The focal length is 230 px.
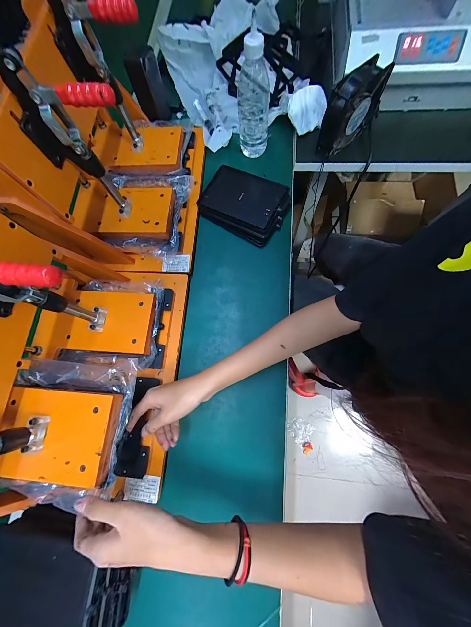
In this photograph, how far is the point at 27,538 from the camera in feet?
0.961

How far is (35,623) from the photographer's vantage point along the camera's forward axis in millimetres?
268

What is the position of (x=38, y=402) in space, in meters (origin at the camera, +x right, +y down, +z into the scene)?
(-0.255, 0.116, 0.291)

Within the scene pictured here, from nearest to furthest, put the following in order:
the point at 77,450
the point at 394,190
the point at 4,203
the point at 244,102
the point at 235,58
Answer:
the point at 77,450 < the point at 4,203 < the point at 244,102 < the point at 235,58 < the point at 394,190

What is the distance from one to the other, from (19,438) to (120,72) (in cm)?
68.1

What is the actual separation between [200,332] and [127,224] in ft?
0.815

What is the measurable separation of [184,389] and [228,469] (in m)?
0.158

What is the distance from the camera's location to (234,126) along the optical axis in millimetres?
554

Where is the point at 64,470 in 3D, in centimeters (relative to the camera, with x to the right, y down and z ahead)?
(-20.2, 18.5, 26.6)

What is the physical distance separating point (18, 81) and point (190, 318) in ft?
1.159

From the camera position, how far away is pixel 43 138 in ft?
0.954

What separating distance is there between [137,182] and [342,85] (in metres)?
0.415

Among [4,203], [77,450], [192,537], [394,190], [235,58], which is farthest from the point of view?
[394,190]

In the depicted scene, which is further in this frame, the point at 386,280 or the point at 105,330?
the point at 105,330

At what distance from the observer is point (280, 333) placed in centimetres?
33.3

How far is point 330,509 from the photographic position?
0.922m

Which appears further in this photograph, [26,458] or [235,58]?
[235,58]

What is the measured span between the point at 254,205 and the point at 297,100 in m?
0.253

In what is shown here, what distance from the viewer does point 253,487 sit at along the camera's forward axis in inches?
13.61

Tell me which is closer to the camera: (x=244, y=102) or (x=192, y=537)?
(x=192, y=537)

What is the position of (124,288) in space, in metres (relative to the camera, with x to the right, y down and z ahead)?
(-0.213, -0.049, 0.433)

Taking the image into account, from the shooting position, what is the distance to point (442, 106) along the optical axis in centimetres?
48.0

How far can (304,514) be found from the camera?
36.03 inches
